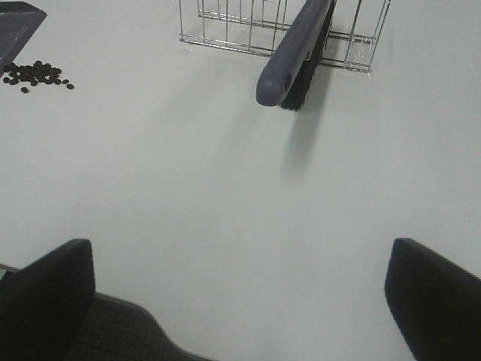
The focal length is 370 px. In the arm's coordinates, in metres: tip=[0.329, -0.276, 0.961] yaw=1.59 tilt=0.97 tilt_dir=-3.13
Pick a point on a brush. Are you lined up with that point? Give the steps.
Brush: pixel (297, 49)
Where the gripper would land if lowered straight down: below the picture
Offset right in the picture ≈ 0.064 m
Offset up in the picture ≈ 0.268 m
Picture right, in the arm's axes = (cos(yaw), sin(yaw)) = (cos(1.59), sin(1.59)) = (-0.019, 1.000)
Picture up, in the arm's axes = (-sin(yaw), cos(yaw)) = (-1.000, -0.019)
Move = offset right × picture right + offset up × picture up = 0.064 × (-0.019, 1.000) + 0.268 × (-1.000, -0.019) = (-0.269, 0.059) m
Goal = tip + move = (0.329, -0.276) + (-0.269, 0.059) = (0.060, -0.217) m
Length of the move = √((-0.269)² + 0.059²) = 0.275 m
Lined up (within 0.02 m)? 0.275 ≥ 0.02, so no
